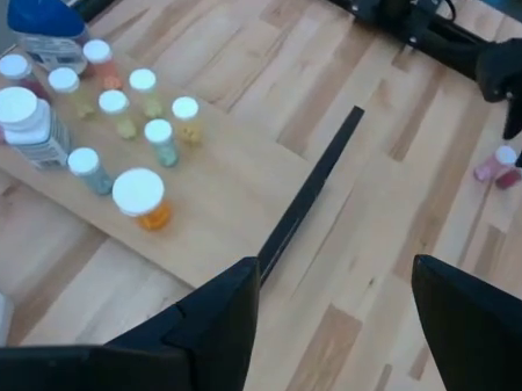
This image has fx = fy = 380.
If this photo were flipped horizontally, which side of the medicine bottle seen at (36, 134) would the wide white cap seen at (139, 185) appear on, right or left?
left
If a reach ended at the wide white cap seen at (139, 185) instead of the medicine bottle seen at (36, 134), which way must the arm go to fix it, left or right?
left
